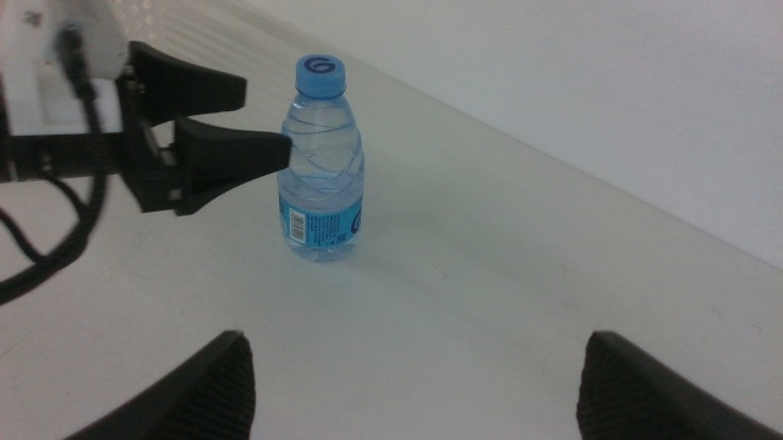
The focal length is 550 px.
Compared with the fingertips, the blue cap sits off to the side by 52 mm to the left.
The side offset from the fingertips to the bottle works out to 56 mm to the left.
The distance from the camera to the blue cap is 347 mm.
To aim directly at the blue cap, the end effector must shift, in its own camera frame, up.
